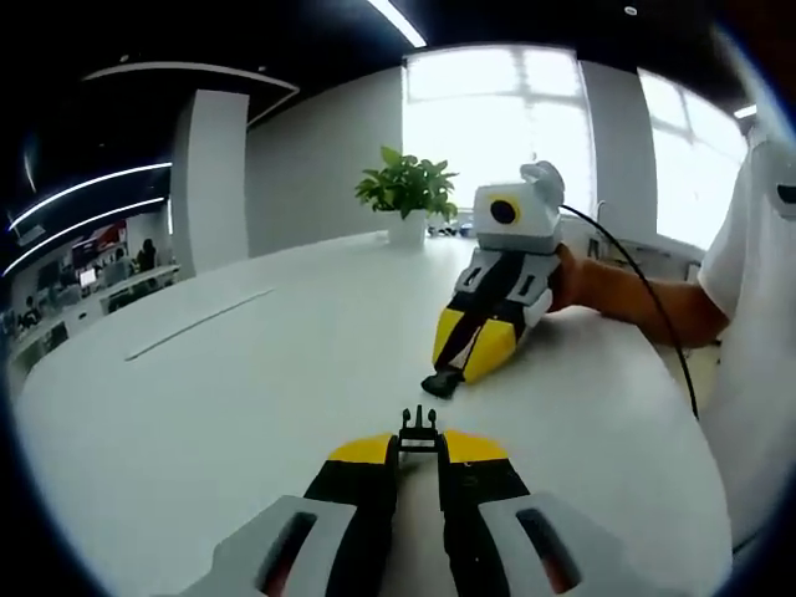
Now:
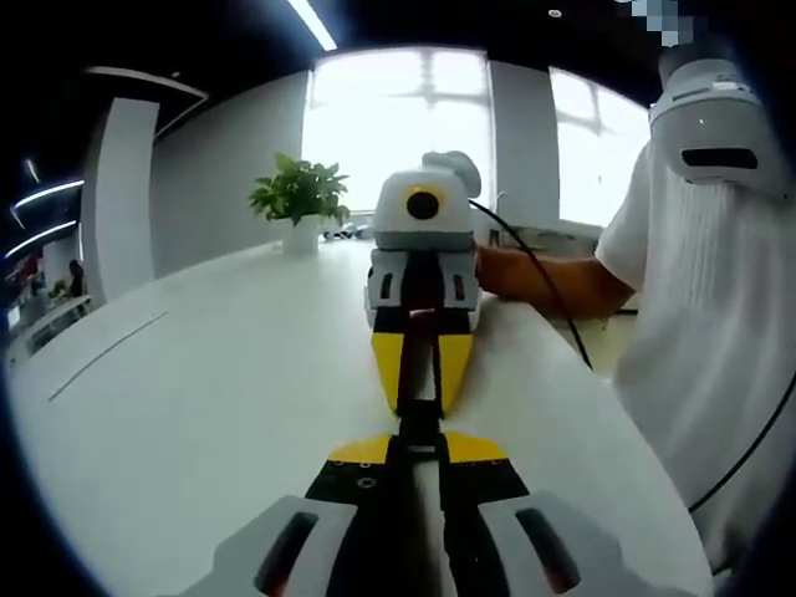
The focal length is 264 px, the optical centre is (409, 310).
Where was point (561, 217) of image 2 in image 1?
[658, 231]
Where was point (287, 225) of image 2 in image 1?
[396, 217]
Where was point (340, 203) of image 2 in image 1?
[448, 200]
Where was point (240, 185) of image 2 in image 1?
[340, 175]
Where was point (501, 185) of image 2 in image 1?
[601, 193]
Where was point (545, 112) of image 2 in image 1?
[640, 117]
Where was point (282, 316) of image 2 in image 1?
[400, 308]
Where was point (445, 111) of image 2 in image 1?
[543, 112]
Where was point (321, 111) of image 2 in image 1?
[419, 107]
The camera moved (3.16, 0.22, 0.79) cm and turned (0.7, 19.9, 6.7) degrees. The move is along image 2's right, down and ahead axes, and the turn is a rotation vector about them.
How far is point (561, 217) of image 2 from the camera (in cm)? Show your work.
In image 1: (658, 231)
Lens distortion: too large to triangulate
Depth ≈ 198.5 cm
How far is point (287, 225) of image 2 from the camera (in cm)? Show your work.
In image 1: (396, 217)
Lens distortion: too large to triangulate
Depth ≈ 77.2 cm
